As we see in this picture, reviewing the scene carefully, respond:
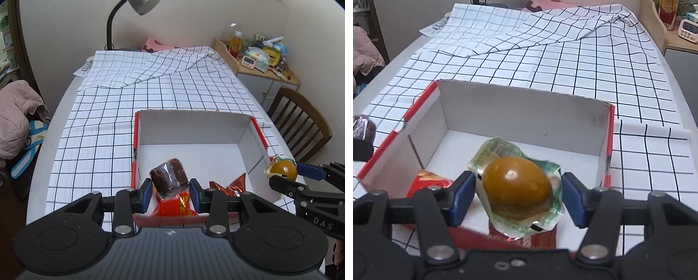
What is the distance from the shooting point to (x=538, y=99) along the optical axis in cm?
37.4

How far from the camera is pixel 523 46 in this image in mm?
691

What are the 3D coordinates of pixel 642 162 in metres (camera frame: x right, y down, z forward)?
(0.194, 0.041, 0.403)

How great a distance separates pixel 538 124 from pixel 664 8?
660 millimetres

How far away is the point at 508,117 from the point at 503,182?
0.285 m

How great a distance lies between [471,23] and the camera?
80.2 centimetres

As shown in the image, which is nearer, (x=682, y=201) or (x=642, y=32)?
(x=682, y=201)

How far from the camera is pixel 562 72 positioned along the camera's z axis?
1.970ft

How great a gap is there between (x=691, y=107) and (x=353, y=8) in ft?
12.182

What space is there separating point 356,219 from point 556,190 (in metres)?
0.099

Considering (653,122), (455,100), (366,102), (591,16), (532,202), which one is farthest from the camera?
(591,16)

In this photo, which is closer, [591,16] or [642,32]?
[642,32]

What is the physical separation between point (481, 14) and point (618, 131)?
628 millimetres

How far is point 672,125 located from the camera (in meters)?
0.461

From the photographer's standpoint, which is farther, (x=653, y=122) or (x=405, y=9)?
(x=405, y=9)

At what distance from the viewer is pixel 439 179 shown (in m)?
0.317

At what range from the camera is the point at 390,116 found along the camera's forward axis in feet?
1.643

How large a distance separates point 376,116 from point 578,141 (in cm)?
42.2

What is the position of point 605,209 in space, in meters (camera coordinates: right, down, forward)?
(0.026, 0.023, 0.081)

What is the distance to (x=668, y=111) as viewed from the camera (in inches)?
19.26

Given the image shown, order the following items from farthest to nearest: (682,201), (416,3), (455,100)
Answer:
(416,3)
(455,100)
(682,201)

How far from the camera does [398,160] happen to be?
334mm

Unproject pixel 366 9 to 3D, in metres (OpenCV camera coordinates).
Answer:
(-1.906, -1.516, 2.400)
